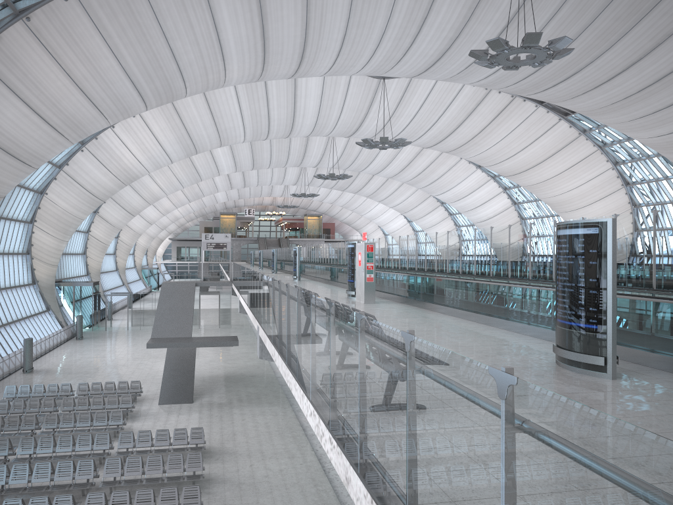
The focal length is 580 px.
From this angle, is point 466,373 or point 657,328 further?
point 657,328

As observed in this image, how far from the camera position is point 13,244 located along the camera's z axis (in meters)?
38.9

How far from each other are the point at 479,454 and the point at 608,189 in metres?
53.5

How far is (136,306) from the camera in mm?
49497

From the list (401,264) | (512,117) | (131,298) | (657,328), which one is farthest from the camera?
(131,298)

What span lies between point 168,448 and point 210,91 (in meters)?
28.5

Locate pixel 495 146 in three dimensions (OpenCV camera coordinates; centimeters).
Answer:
(1354, -905, 4971)

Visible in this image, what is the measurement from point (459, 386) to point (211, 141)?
46040 mm

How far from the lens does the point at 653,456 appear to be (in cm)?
126

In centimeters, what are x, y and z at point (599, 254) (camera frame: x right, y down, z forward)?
(311, 3, 689)

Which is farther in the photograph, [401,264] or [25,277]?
[25,277]

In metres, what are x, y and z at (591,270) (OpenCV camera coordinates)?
(3.05, 0.22, 6.97)

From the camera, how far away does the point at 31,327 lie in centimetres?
3908

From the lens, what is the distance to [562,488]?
1.58 meters

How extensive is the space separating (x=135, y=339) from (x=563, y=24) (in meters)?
35.2

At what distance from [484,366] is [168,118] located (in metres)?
42.4

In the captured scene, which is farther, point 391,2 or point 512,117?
point 512,117

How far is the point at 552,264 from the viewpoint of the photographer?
1261cm

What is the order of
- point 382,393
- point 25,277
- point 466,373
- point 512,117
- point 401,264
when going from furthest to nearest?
point 512,117 → point 25,277 → point 401,264 → point 382,393 → point 466,373

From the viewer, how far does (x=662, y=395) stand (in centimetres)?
603

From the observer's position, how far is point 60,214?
140 feet

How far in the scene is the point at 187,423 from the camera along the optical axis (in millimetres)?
22117

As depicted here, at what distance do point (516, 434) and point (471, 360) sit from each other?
37 centimetres
